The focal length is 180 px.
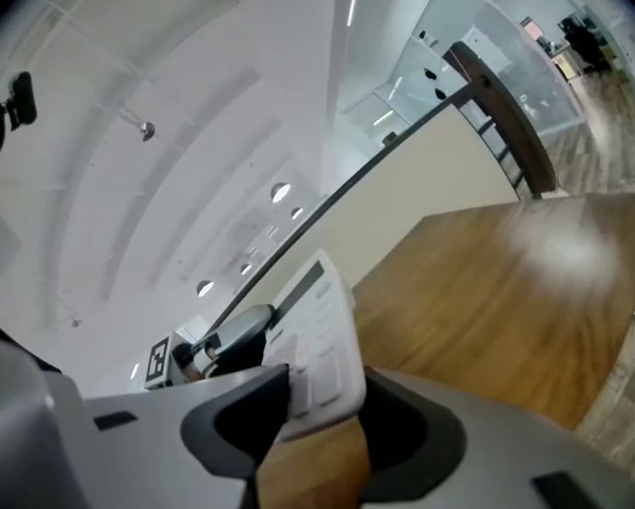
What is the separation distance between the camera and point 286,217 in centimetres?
641.0

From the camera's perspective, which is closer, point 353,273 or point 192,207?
point 353,273

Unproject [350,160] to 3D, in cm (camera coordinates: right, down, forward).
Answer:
(66.5, -192.1, 353.1)

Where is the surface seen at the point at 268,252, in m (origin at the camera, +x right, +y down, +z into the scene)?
(-1.740, -0.079, 6.395)

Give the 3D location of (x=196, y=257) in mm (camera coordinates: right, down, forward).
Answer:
(-3244, 26, 4447)

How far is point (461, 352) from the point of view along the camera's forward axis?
16.4 cm

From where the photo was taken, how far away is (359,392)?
6.7 centimetres

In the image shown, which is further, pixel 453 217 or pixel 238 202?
pixel 238 202

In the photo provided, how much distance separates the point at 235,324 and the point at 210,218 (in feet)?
15.353

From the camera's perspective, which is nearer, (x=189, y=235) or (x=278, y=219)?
(x=189, y=235)

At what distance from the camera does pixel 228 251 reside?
5.325 meters

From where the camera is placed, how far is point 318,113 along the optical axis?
98.63 inches

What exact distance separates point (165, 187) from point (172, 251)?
5.499 ft

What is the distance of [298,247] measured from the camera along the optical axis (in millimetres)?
615

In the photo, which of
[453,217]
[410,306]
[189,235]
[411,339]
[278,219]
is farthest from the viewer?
[278,219]

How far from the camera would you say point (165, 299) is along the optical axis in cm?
423.6

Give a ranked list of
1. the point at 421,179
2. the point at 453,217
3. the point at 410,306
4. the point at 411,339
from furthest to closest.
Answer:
the point at 421,179
the point at 453,217
the point at 410,306
the point at 411,339

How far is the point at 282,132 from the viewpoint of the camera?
3786mm

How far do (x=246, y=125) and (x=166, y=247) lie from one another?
10.131ft

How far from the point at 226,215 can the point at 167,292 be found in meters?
2.752

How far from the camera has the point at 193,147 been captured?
101.96 inches

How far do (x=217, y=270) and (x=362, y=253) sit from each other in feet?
19.515

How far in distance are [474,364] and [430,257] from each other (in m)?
0.279
